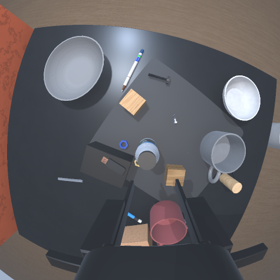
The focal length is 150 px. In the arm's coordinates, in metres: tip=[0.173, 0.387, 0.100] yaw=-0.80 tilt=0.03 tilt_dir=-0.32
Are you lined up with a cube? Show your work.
Cube: at (174, 174)
Spot straight below the gripper: (152, 160)
Gap right in the image: about 0.050 m
Gap up in the image: about -0.059 m
Image right, in the arm's axes = (cos(yaw), sin(yaw)) = (cos(-0.80), sin(-0.80)) = (0.697, -0.717)
Image up, in the arm's axes = (-sin(yaw), cos(yaw)) = (0.717, 0.697)
Move = gap right * image right + gap up * image up = 0.050 * (0.697, -0.717) + (-0.059) * (0.717, 0.697) = (-0.007, -0.077) m
New position = tip + move = (0.173, 0.387) + (-0.007, -0.077) = (0.166, 0.310) m
Distance to move = sqrt((-0.007)^2 + (-0.077)^2) = 0.077 m
Lined up (within 0.02 m)? 0.077 >= 0.02, so no
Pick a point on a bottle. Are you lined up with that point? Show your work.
Bottle: at (147, 156)
Spot straight below the gripper: (152, 160)
Gap right in the image: about -0.009 m
Gap up in the image: about 0.007 m
Image right, in the arm's axes = (cos(yaw), sin(yaw)) = (cos(-0.80), sin(-0.80)) = (0.697, -0.717)
Image up, in the arm's axes = (-sin(yaw), cos(yaw)) = (0.717, 0.697)
Move = gap right * image right + gap up * image up = -0.009 * (0.697, -0.717) + 0.007 * (0.717, 0.697) = (-0.001, 0.011) m
New position = tip + move = (0.173, 0.387) + (-0.001, 0.011) = (0.172, 0.398) m
Distance to move = sqrt((-0.001)^2 + 0.011^2) = 0.011 m
Lined up (within 0.02 m)? 0.011 < 0.02, so yes
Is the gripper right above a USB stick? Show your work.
USB stick: at (113, 166)
Spot straight below the gripper: (152, 160)
Gap right in the image: about -0.080 m
Gap up in the image: about -0.026 m
Image right, in the arm's axes = (cos(yaw), sin(yaw)) = (cos(-0.80), sin(-0.80)) = (0.697, -0.717)
Image up, in the arm's axes = (-sin(yaw), cos(yaw)) = (0.717, 0.697)
Move = gap right * image right + gap up * image up = -0.080 * (0.697, -0.717) + (-0.026) * (0.717, 0.697) = (-0.074, 0.039) m
New position = tip + move = (0.173, 0.387) + (-0.074, 0.039) = (0.099, 0.426) m
Distance to move = sqrt((-0.074)^2 + 0.039^2) = 0.084 m
Lined up (within 0.02 m)? 0.084 >= 0.02, so no
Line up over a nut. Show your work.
Nut: at (121, 145)
Spot straight below the gripper: (152, 160)
Gap right in the image: about -0.072 m
Gap up in the image: about 0.007 m
Image right, in the arm's axes = (cos(yaw), sin(yaw)) = (cos(-0.80), sin(-0.80)) = (0.697, -0.717)
Image up, in the arm's axes = (-sin(yaw), cos(yaw)) = (0.717, 0.697)
Move = gap right * image right + gap up * image up = -0.072 * (0.697, -0.717) + 0.007 * (0.717, 0.697) = (-0.045, 0.057) m
New position = tip + move = (0.173, 0.387) + (-0.045, 0.057) = (0.128, 0.444) m
Distance to move = sqrt((-0.045)^2 + 0.057^2) = 0.073 m
Lined up to begin with (within 0.02 m)? 0.073 >= 0.02, so no
